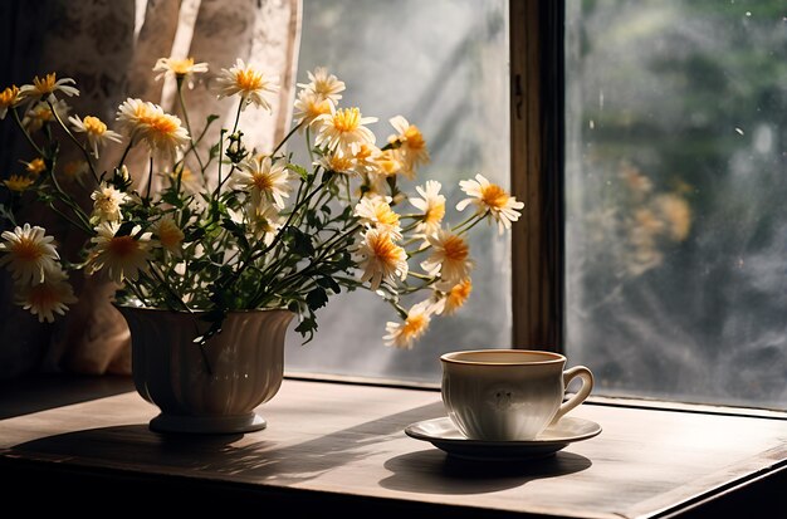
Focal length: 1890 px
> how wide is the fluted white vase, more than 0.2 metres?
Nope
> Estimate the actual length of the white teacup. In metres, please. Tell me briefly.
Maybe 0.11 metres.
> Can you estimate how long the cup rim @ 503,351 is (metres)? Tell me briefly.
close to 0.09 metres
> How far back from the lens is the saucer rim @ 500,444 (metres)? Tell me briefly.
The saucer rim @ 500,444 sits about 1.38 metres away.
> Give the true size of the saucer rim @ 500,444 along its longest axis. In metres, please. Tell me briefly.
Looks like 0.14 metres.
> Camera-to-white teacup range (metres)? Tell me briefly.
I'd estimate 1.39 metres.
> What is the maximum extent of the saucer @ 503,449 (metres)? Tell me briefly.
0.14 metres.
